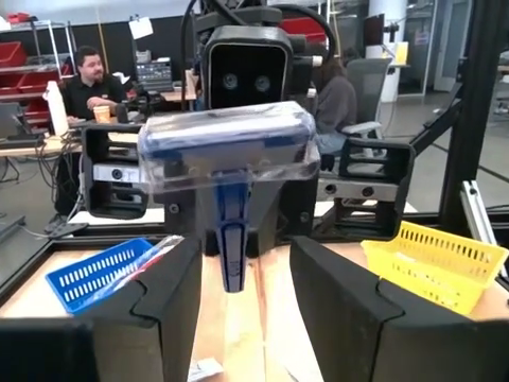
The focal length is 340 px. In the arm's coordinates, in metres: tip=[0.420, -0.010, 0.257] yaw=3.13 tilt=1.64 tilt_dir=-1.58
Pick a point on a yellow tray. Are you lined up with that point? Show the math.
Yellow tray: pixel (437, 271)
Spot straight below the gripper: (248, 253)
Gap right in the picture: about 0.266 m
Gap up in the picture: about 0.298 m (as if seen from straight overhead; perspective puts the point's pixel below the landing spot)
Picture right, in the arm's axes = (cos(yaw), sin(yaw)) = (cos(3.13), sin(3.13)) = (-1.000, 0.012)
Picture up, in the arm's axes = (-sin(yaw), cos(yaw)) = (-0.012, -1.000)
Move = gap right * picture right + gap up * picture up = 0.266 * (-1.000, 0.012) + 0.298 * (-0.012, -1.000) = (-0.270, -0.295) m
Target = tip + move = (0.420, -0.010) + (-0.270, -0.295) = (0.150, -0.305) m
Distance to move = sqrt((-0.270)^2 + (-0.295)^2) = 0.400 m
Lined up (within 0.02 m)? 0.400 >= 0.02, so no
